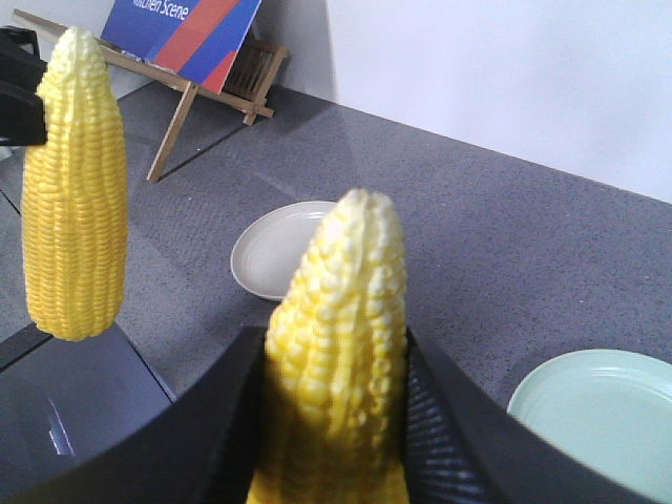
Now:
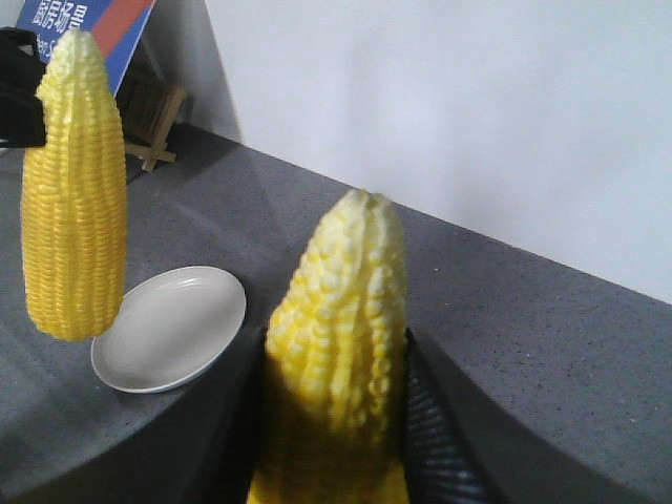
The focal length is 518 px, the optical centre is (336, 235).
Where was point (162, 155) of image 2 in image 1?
[261, 110]
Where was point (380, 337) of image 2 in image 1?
moved
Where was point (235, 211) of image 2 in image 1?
[340, 159]
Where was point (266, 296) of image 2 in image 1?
hidden
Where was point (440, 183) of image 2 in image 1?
[547, 131]
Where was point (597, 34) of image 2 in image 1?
out of view
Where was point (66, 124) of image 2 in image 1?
moved
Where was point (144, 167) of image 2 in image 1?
[245, 121]
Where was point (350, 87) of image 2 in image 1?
[464, 40]
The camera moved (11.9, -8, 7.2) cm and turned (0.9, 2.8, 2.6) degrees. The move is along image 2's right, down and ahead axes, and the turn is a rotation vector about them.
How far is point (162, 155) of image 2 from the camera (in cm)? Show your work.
Match in image 1: (261, 110)
Lens distortion: small
Without the rotation = (261, 110) rotated by (-0.9, -2.8, -2.6) degrees = (230, 122)
Parallax in x = 230 - 162 = 68 px
Pixels from centre = 230 - 336 = -106 px
Depth = (focal length * move right - pixels from centre * move ahead) / parallax = (518 * 11.9 - (-106) * 7.2) / 68 = (6164.2 - (-763.2)) / 68 = 6927.4 / 68 = 101.9 cm
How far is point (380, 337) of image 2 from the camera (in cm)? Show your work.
Match in image 1: it moved, so can't triangulate
Depth ≈ 9.9 cm
